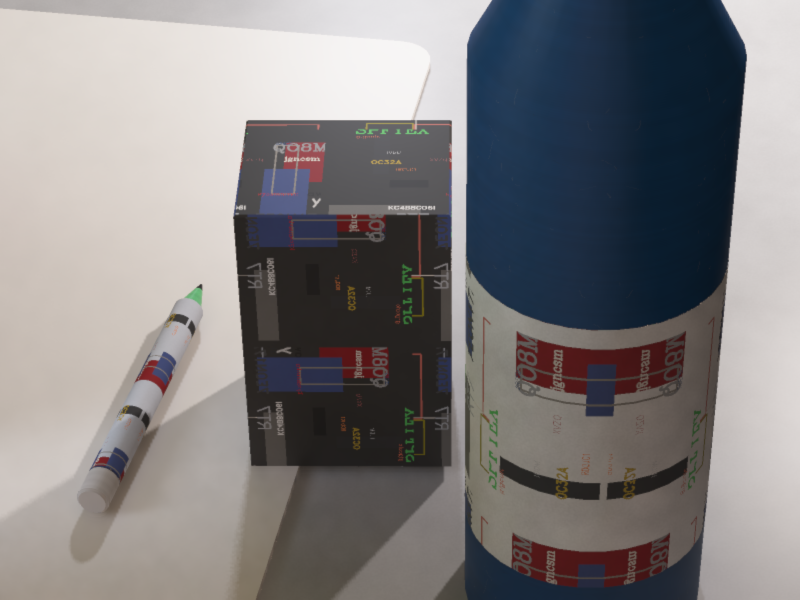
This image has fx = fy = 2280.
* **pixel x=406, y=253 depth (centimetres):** 84.2
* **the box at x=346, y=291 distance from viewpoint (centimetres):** 85.4
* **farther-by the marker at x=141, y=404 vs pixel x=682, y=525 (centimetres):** 12.1
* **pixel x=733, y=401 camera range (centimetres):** 94.1
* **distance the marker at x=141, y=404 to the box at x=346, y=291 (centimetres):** 11.7
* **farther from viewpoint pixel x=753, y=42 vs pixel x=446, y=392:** pixel x=753, y=42
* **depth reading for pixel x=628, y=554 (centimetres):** 79.2
